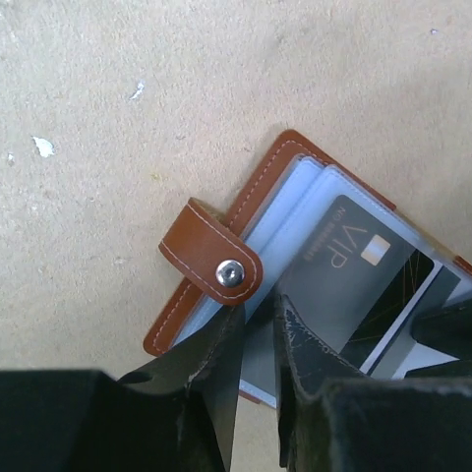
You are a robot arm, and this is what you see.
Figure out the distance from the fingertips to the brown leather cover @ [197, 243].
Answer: 3.6 centimetres.
